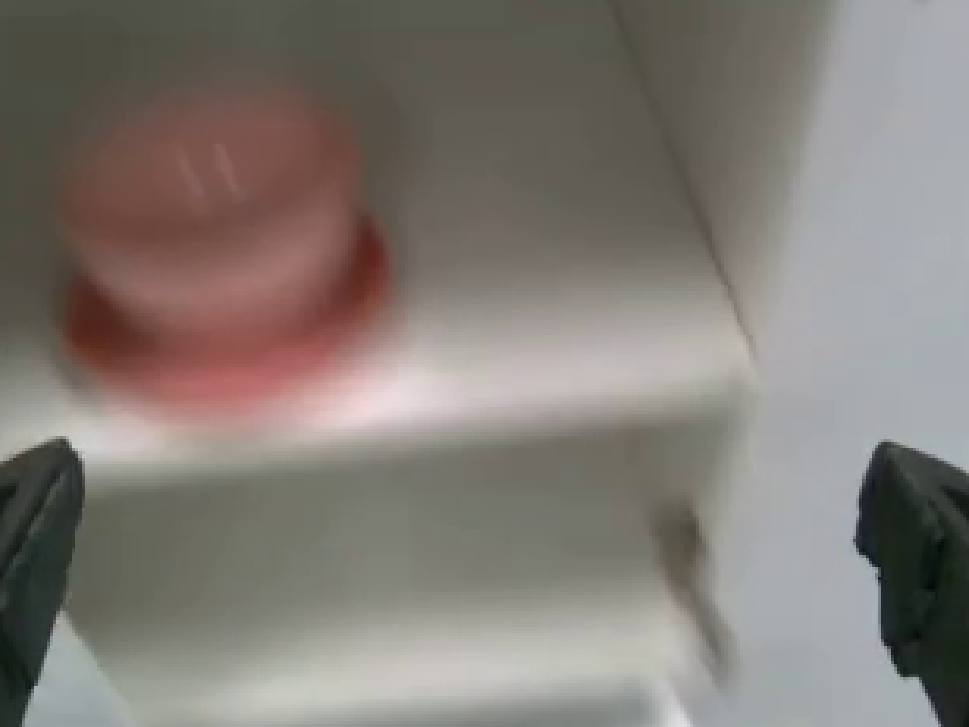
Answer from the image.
20 centimetres of clearance, enough for the pink bowl located at 205,198? Write 1 for yes and 0 for no.
Answer: 1
